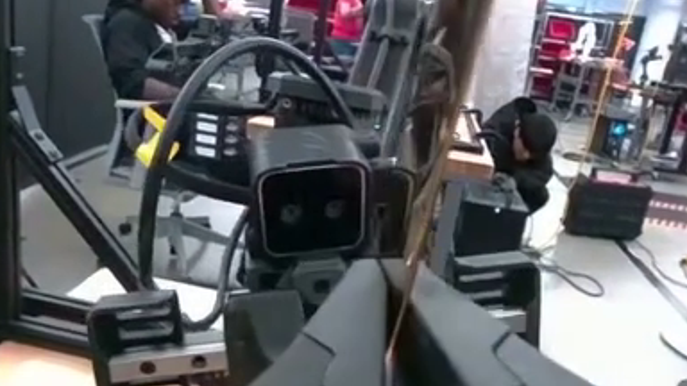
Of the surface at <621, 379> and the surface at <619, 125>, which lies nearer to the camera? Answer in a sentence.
It's the surface at <621, 379>.
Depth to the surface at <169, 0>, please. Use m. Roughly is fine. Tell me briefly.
Roughly 2.3 metres.
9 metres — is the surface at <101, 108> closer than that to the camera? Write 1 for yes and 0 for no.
1
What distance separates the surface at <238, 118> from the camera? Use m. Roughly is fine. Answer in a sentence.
It's about 2.0 metres away.
